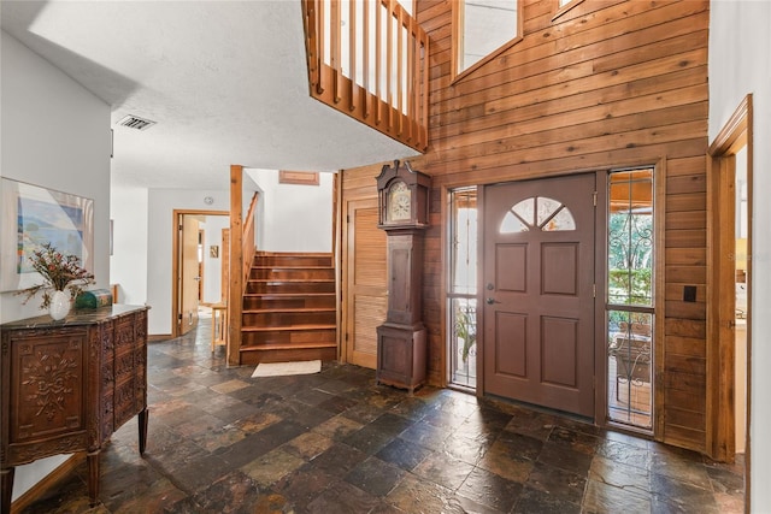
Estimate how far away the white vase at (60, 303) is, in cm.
180.7
